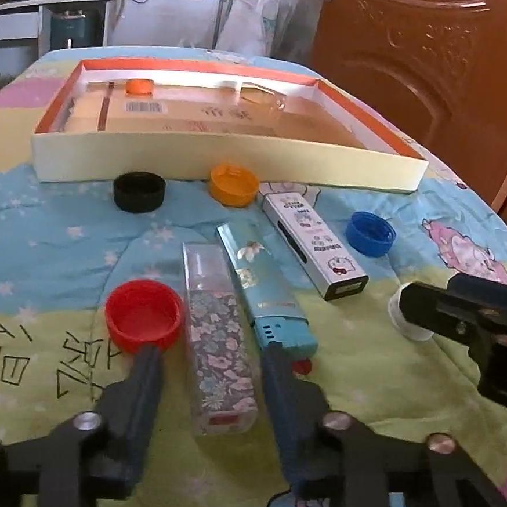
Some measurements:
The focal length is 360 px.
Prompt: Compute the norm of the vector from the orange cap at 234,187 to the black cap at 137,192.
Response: 2.3 in.

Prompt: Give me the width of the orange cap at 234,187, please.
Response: 1.2 in.

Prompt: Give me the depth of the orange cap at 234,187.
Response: 8.6 in.

